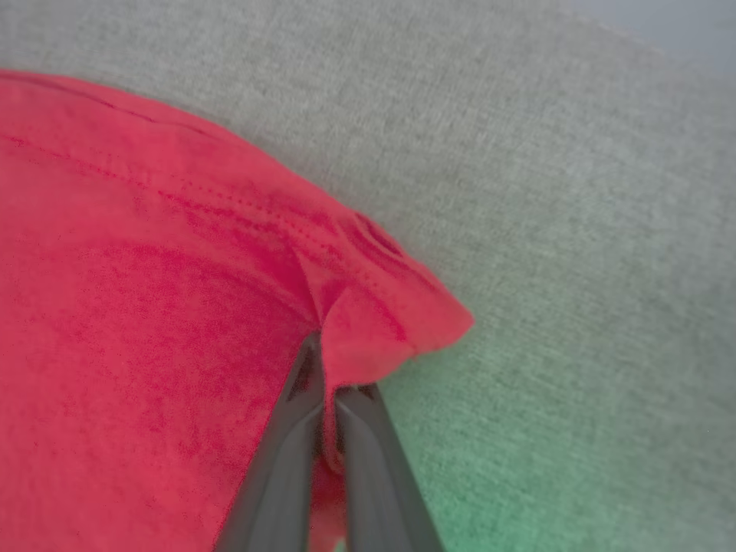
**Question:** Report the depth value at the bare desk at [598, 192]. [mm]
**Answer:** 112 mm

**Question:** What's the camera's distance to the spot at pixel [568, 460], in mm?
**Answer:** 103 mm

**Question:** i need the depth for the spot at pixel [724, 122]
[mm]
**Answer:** 116 mm

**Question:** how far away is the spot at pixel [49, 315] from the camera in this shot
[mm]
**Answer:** 103 mm

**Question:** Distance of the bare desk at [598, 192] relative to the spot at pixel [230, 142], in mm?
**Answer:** 104 mm

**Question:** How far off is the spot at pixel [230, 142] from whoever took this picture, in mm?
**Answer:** 104 mm

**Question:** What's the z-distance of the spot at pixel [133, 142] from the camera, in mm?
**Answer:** 102 mm

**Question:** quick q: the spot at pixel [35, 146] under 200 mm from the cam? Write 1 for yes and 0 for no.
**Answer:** 1

